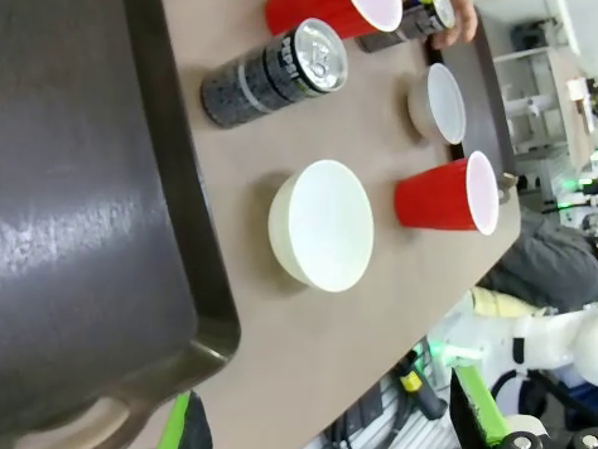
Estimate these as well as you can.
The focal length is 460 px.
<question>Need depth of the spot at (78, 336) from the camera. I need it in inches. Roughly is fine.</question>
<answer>10 inches.</answer>
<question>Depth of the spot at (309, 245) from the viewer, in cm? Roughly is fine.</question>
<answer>38 centimeters.</answer>
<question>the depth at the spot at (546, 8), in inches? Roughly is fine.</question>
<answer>135 inches.</answer>
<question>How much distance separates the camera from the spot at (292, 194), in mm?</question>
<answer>365 millimeters.</answer>
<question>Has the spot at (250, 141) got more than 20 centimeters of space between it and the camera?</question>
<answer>Yes.</answer>
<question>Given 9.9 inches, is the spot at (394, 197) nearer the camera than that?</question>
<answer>No.</answer>
